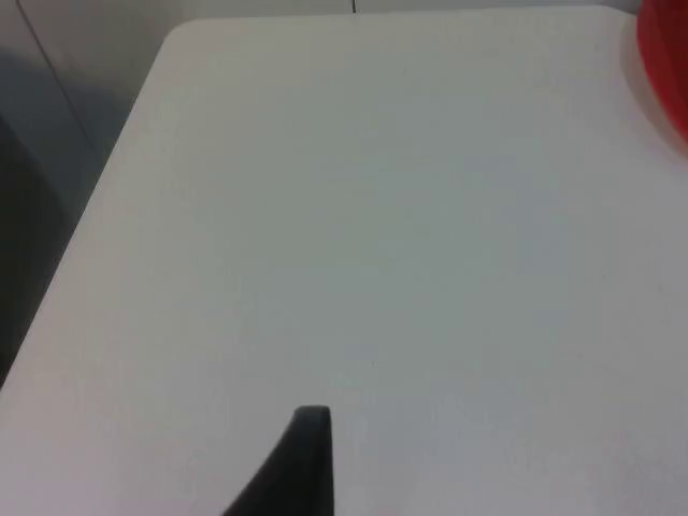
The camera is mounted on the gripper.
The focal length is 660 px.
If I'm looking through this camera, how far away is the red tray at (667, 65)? The red tray at (667, 65) appears at a camera distance of 0.603 meters.
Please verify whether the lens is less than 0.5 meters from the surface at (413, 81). no
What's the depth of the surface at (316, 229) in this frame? The surface at (316, 229) lies at roughly 0.550 meters from the camera.
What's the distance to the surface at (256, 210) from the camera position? The surface at (256, 210) sits 0.571 meters from the camera.
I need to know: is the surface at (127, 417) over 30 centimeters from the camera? yes
